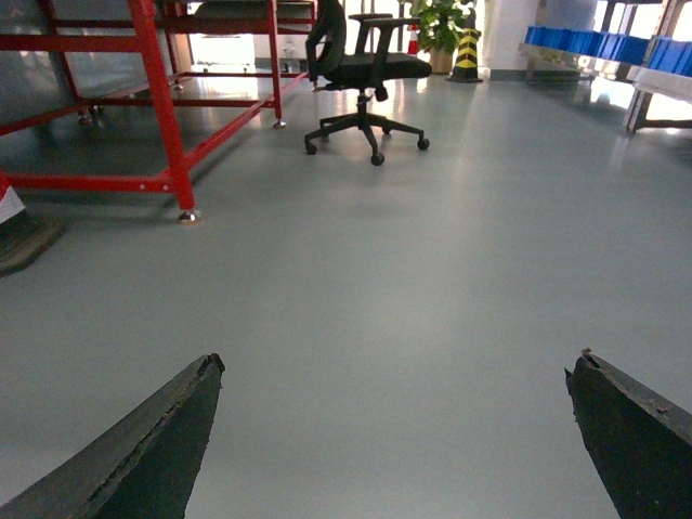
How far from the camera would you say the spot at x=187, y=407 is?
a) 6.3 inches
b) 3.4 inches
b
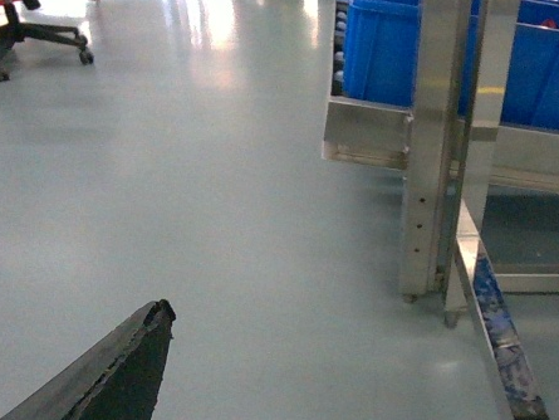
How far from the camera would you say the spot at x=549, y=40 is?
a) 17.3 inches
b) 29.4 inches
b
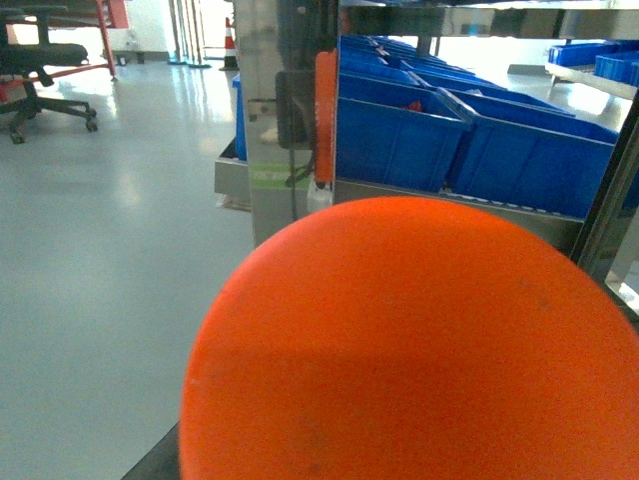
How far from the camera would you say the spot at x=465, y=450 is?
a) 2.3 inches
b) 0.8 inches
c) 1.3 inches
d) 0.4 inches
a
